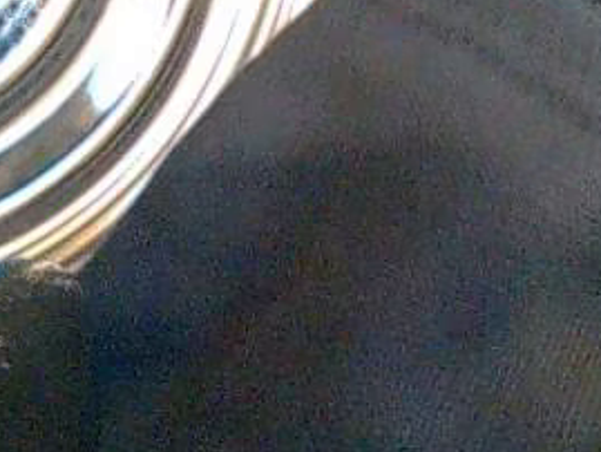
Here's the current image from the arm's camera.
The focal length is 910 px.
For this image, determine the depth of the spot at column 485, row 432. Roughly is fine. 8 cm
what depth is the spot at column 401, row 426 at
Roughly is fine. 8 cm
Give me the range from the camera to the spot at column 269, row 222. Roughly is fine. 10 cm
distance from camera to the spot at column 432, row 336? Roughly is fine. 9 cm
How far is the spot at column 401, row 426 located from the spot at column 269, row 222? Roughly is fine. 3 cm
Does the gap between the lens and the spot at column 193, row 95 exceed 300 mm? Yep
